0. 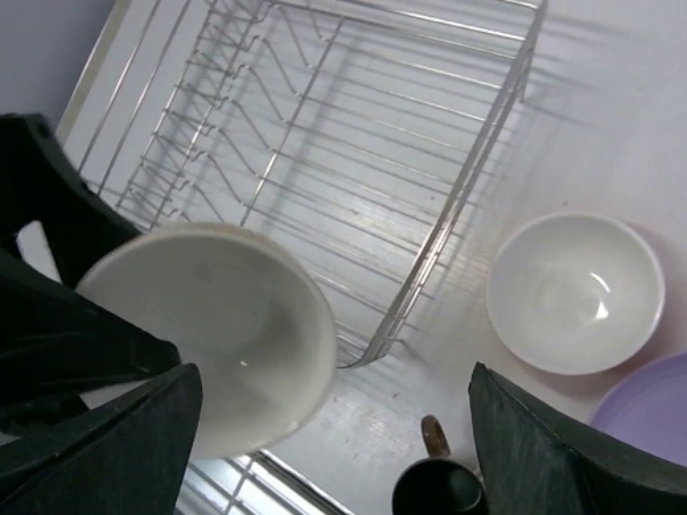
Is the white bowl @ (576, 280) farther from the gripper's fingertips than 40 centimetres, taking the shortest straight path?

No.

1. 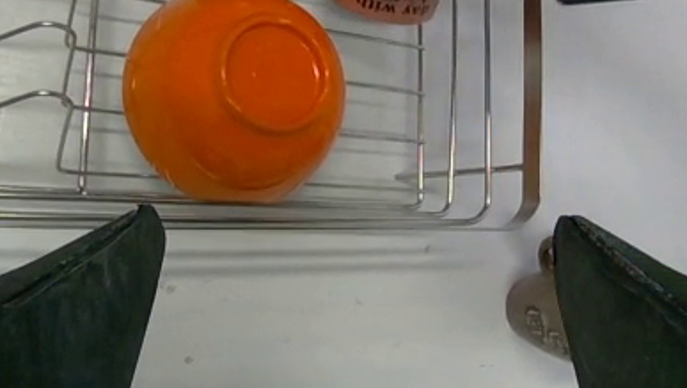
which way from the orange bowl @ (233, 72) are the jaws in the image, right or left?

Right.

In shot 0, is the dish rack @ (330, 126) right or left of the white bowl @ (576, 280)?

Left.

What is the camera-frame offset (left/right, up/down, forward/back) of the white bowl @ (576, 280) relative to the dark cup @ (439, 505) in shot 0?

Right by 11.2 centimetres, then up by 17.3 centimetres, then forward by 1.6 centimetres.

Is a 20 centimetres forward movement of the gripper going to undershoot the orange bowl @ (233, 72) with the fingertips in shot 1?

No.

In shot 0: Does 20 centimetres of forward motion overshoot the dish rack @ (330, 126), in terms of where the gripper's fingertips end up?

No.

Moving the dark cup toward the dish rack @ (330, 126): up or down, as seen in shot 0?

Up.

